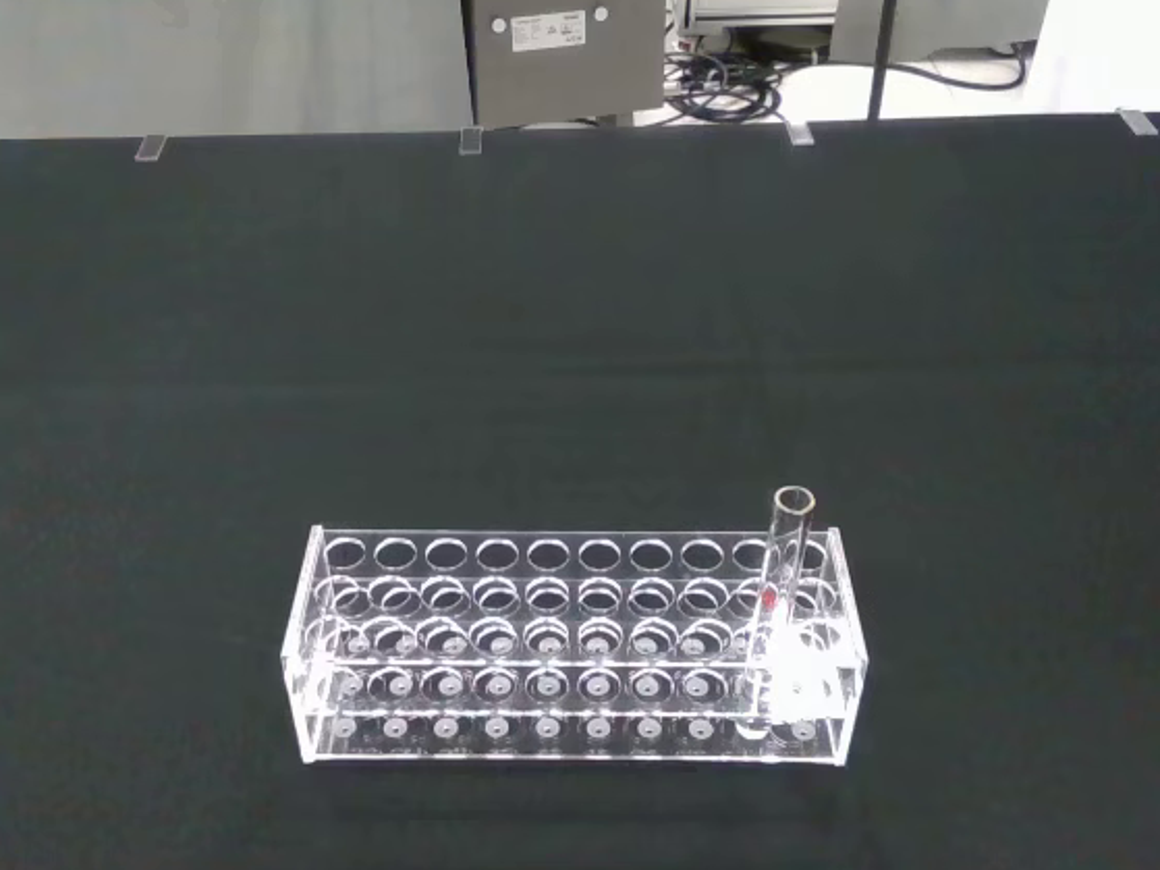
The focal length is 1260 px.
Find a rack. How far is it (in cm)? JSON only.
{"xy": [571, 650], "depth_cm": 56.9}
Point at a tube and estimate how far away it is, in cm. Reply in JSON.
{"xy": [785, 594], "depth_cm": 53.3}
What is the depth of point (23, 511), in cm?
71.7
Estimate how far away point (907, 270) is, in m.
0.898
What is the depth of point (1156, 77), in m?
1.482
